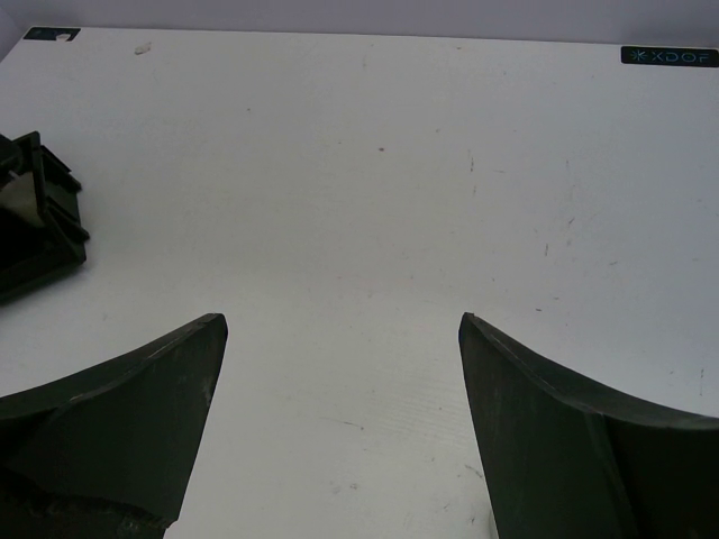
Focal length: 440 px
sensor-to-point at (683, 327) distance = 39.8 cm
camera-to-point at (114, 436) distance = 8.4 cm
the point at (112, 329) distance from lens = 48.2 cm
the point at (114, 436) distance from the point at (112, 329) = 45.8 cm
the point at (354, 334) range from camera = 44.0 cm
